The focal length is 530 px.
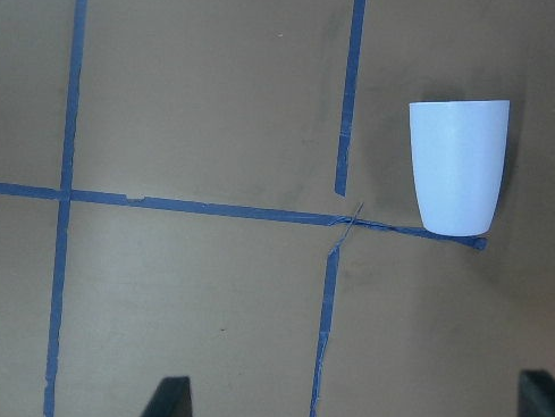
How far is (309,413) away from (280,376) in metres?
0.042

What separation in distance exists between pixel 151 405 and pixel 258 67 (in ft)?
1.216

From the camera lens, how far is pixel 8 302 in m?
0.489

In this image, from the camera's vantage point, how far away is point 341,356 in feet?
1.554

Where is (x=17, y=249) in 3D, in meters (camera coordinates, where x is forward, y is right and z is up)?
(0.485, -0.231, -0.036)

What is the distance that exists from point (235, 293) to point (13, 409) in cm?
22.9

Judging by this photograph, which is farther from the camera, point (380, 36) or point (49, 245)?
point (49, 245)

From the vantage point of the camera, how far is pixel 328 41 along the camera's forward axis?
455 millimetres

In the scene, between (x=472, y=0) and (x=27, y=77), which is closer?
(x=472, y=0)

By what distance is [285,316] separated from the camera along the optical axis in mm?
474

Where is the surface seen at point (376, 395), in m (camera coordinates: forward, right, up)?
(0.474, 0.089, -0.169)

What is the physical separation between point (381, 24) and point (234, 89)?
0.141 metres

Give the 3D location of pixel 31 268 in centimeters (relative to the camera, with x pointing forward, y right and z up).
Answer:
(48.6, -21.9, -5.3)

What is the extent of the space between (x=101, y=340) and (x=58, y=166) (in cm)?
16.0

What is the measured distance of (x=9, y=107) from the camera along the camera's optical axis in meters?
0.477

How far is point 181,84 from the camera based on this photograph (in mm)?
466

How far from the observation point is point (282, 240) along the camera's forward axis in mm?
470

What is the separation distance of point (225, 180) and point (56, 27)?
198 millimetres

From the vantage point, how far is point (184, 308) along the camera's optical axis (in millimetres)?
480

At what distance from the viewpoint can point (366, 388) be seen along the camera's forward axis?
474mm

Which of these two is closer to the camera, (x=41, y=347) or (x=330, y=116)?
(x=330, y=116)
